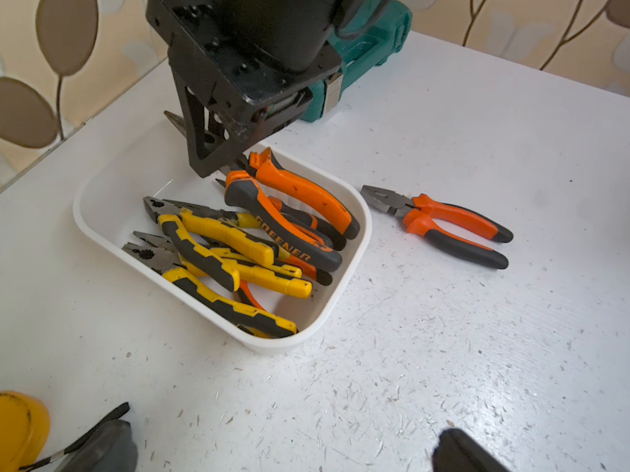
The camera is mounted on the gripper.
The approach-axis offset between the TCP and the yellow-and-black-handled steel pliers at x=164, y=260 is 19.0 centimeters.
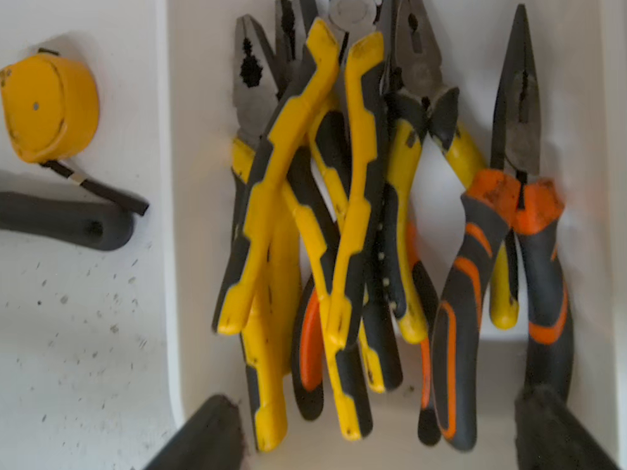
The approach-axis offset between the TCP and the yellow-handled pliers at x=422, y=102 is 11.3 centimeters.
